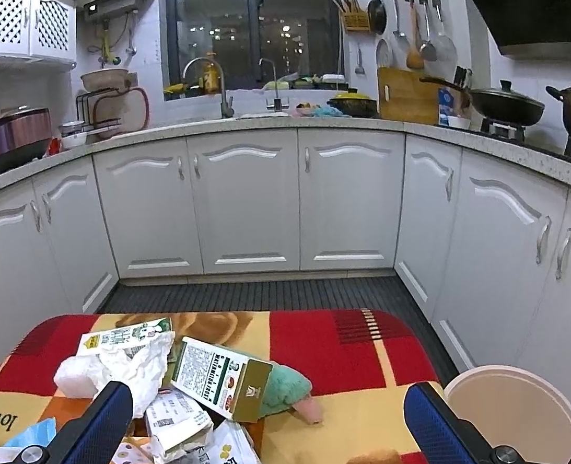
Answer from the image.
Measured from the camera, the farther of the spot at (x=513, y=248) and the spot at (x=451, y=184) is the spot at (x=451, y=184).
Seen from the camera, the spot at (x=91, y=424) lies at a depth of 7 cm.
From where the picture was taken, the spot at (x=444, y=279) is about 102 cm away.
Of the spot at (x=195, y=138) and the spot at (x=277, y=425), the one in front from the camera's view is the spot at (x=277, y=425).
The distance from the camera to the spot at (x=262, y=150) is 132 cm.
The 3D distance between the spot at (x=91, y=424) and the spot at (x=451, y=184) comes to 110 cm.
